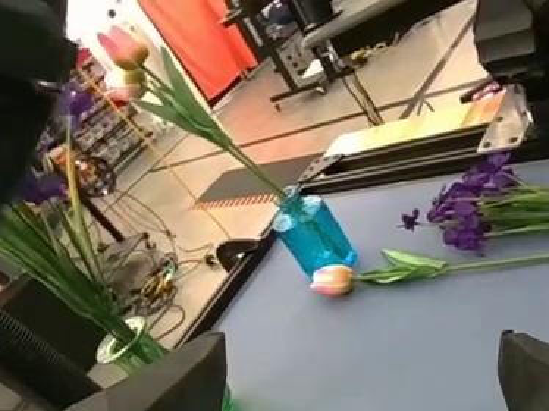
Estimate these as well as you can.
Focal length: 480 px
To push the blue vase near (306, 225) toward the leaf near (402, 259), which side of the blue vase near (306, 225) does my hand go on, left or right, from the camera's view?
=> Left
Suppose the image is cut in two down the middle and only the left piece is saved. Is the green vase near (135, 354) in the saved piece?
=> Yes
Nudging the green vase near (135, 354) sideways with fingers on its left side in the camera's view: toward the gripper or away from the gripper?
=> Toward the gripper
If fog creeps into the image from the top edge, which of the blue vase near (306, 225) or the green vase near (135, 354) is swallowed first?
=> The blue vase
Should a stitched panorama frame go on the right or left edge to reveal more space on the leaf's side of the gripper?
=> Right
